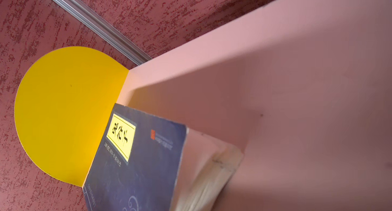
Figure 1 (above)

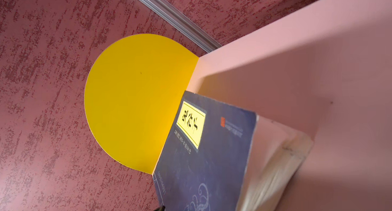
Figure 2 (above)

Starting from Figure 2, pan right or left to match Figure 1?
right

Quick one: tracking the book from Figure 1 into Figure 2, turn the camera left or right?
right

